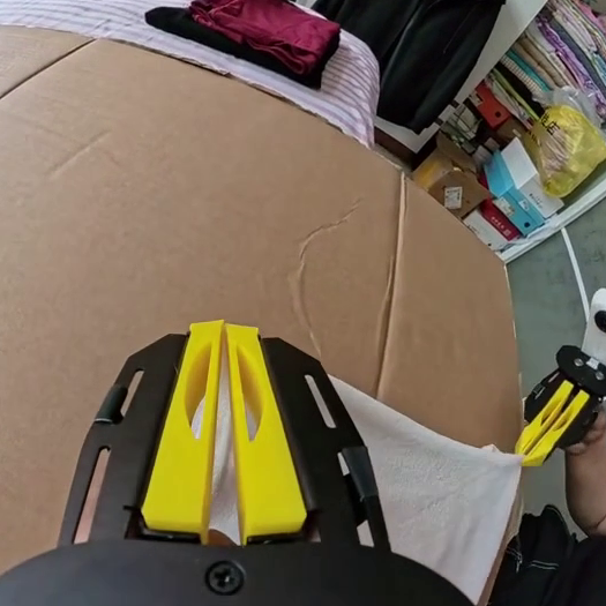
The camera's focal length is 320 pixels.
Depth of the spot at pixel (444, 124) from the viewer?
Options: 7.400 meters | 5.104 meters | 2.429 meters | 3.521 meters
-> 2.429 meters
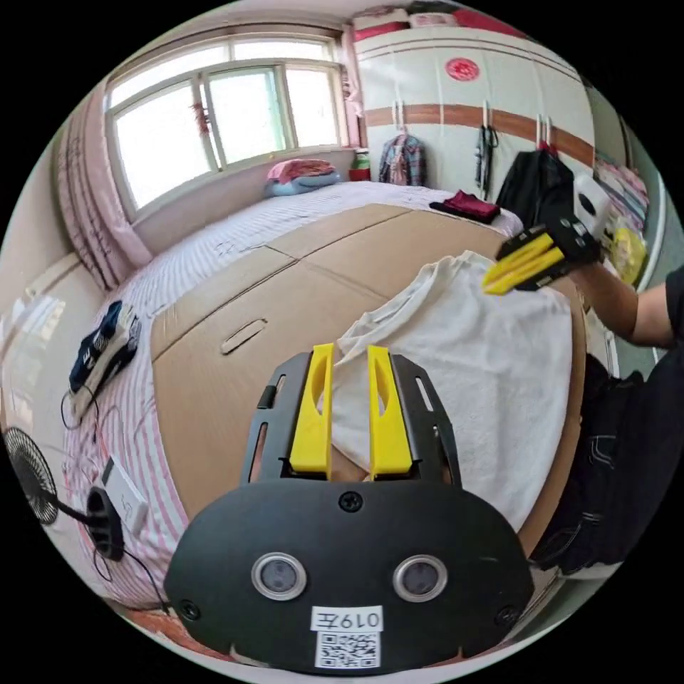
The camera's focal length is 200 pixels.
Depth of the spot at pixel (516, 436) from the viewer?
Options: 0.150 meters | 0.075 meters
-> 0.150 meters
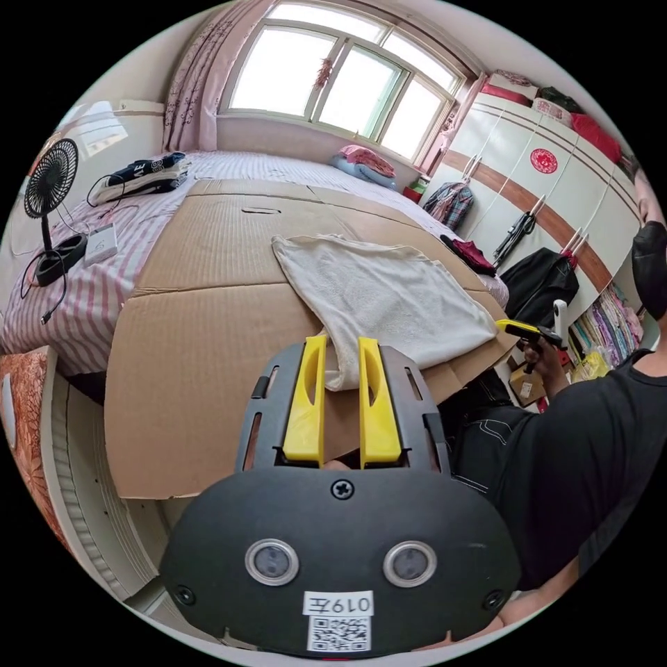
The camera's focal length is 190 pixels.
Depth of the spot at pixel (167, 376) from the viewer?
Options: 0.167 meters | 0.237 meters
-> 0.237 meters
